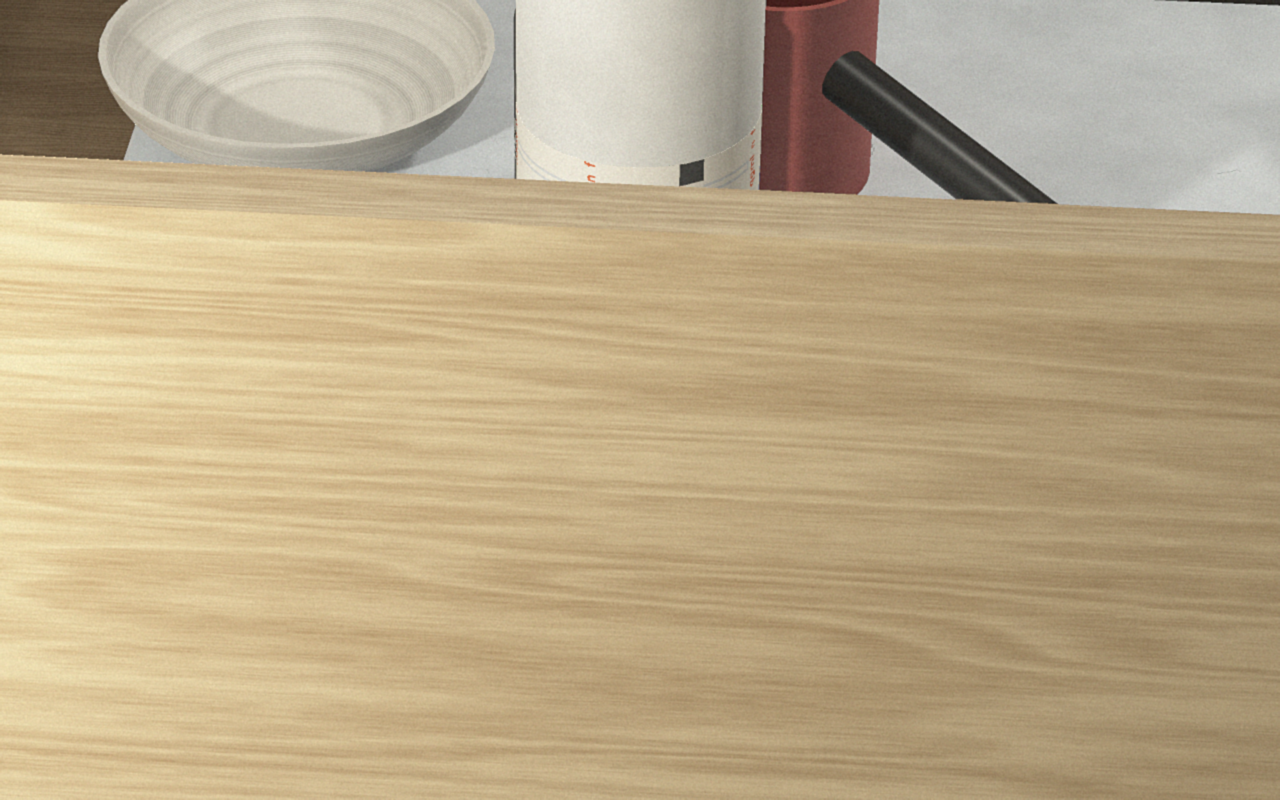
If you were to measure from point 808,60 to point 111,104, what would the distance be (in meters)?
1.808

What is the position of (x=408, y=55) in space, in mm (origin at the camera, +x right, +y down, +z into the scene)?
(-101, -151, 1675)

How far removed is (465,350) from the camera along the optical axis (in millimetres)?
907

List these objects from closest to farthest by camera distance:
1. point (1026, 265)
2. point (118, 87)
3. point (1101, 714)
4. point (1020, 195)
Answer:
point (1026, 265), point (1101, 714), point (1020, 195), point (118, 87)

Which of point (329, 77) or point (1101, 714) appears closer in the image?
point (1101, 714)

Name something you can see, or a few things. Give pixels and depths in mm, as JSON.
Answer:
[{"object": "bowl", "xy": [296, 77], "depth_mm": 1677}]

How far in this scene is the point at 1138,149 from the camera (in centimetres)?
164.5

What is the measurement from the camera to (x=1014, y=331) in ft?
2.931

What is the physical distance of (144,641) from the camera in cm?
96.6

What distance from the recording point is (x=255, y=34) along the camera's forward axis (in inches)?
66.41

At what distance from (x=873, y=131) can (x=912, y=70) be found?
25.3 centimetres

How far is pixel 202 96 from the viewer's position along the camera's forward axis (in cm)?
166.0

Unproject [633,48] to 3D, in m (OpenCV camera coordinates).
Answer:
(-0.002, -0.120, 1.308)

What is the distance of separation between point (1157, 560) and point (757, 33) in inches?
17.63

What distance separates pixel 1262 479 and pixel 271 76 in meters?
0.840

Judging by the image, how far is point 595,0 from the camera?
1300 millimetres

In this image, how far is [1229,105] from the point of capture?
1676 mm

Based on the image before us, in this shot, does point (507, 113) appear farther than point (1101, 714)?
Yes
